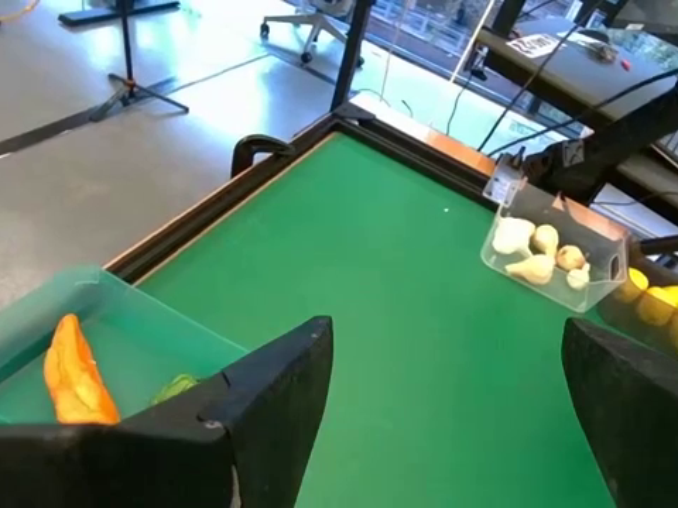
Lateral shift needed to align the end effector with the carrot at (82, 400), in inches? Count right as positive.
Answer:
-10.2
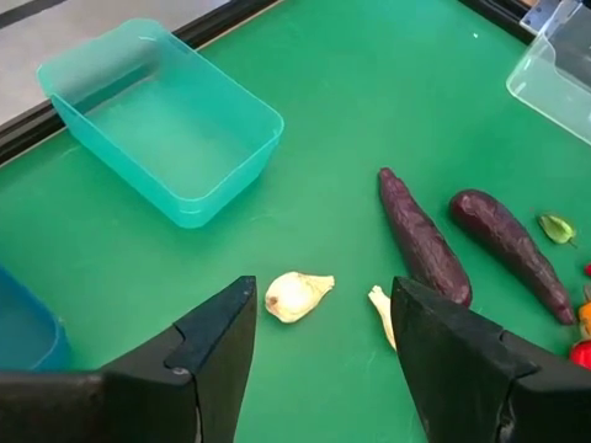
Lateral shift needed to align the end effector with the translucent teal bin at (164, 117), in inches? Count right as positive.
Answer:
-5.1
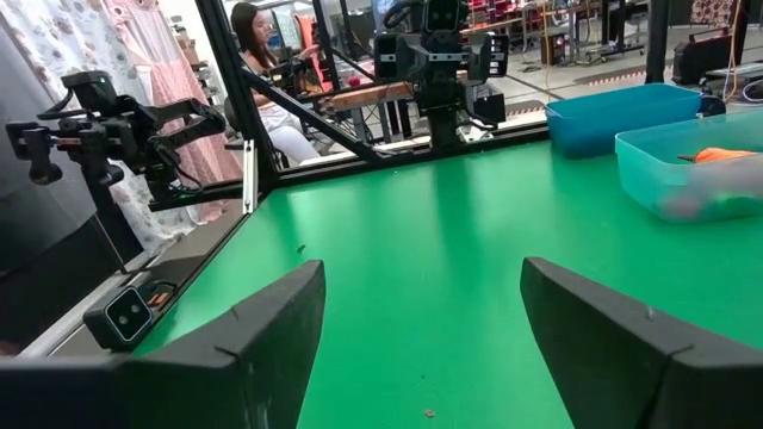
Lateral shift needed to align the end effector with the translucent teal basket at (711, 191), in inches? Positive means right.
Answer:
12.1
